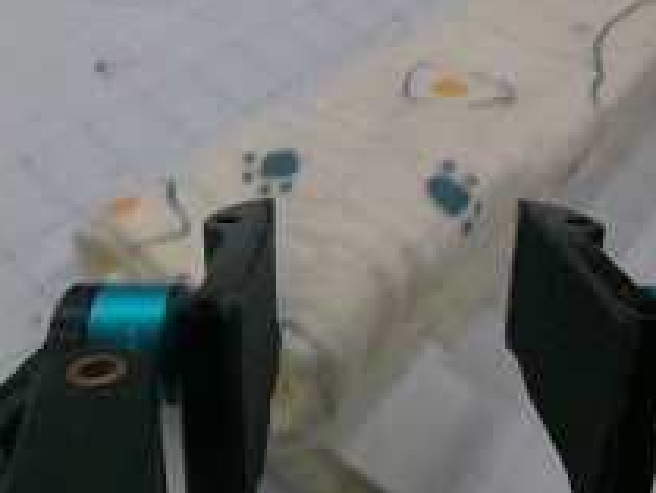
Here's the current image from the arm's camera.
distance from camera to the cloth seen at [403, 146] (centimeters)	17.0
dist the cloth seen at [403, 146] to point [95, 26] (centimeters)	11.6
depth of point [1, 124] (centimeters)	18.8
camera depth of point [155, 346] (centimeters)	7.9
